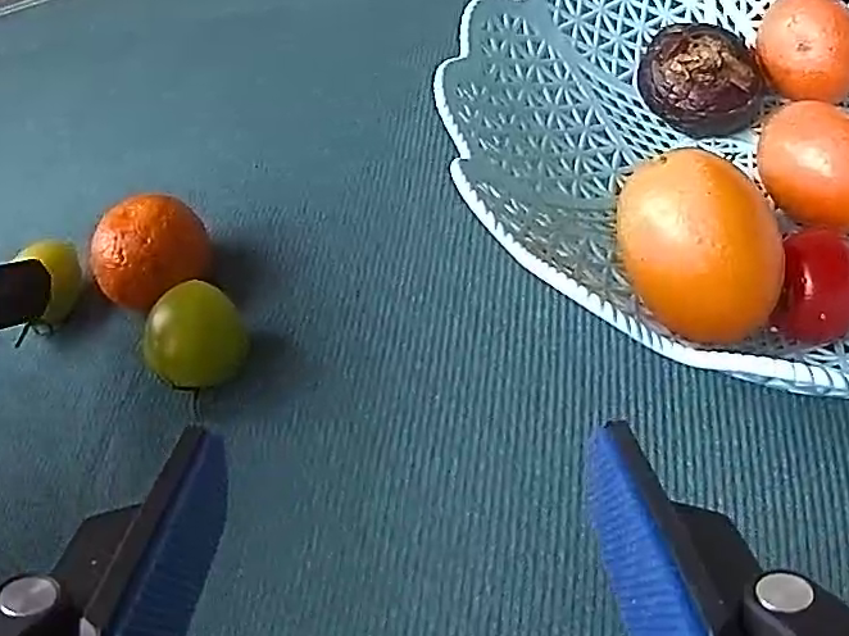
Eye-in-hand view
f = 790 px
Operator: Suppose a pointer is wrongly resting on the wrinkled dark brown fruit at (694,72) instead of the smaller green fruit at (195,344). To fix it, should it slide right or left in the picture?
Robot: left
Operator: If the photo were rotated 180 degrees, which side of the smaller green fruit at (195,344) would the orange at (694,228) be on, left or right?
Robot: left
Operator: With one ping from a sonar on the camera, would it pick up the echo off the orange at (694,228) after the one off the wrinkled dark brown fruit at (694,72)?
Robot: no
Operator: If someone denied that the wrinkled dark brown fruit at (694,72) is nearer the camera than the orange at (694,228), would they be wrong or right?
Robot: right
